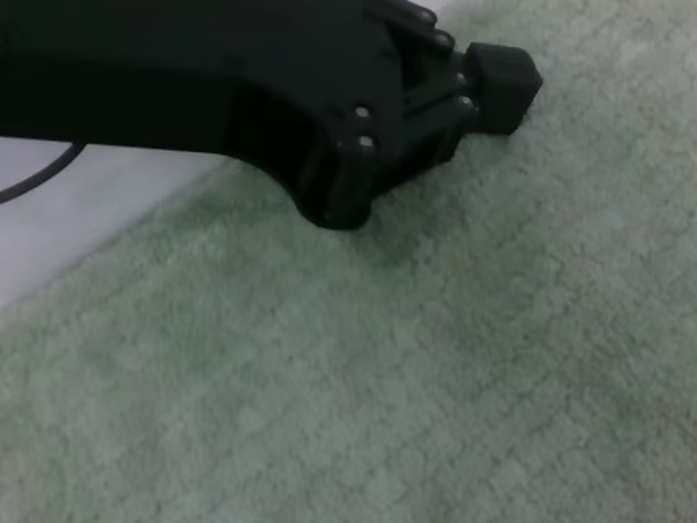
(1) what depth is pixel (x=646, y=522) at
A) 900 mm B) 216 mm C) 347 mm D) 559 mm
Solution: B)
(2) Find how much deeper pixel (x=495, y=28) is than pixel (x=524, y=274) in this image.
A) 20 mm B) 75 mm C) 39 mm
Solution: C)
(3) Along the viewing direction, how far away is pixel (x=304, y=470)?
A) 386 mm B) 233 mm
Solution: B)
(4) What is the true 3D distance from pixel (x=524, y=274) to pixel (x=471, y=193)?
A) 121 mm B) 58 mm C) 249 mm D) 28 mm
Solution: D)
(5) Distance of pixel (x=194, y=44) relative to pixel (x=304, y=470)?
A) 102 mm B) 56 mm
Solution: A)
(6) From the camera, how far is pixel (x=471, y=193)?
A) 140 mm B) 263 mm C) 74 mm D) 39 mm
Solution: B)
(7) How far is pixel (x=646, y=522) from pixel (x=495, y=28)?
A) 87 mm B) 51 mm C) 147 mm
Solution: C)
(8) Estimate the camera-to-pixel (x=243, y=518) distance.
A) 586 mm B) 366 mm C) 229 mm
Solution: C)
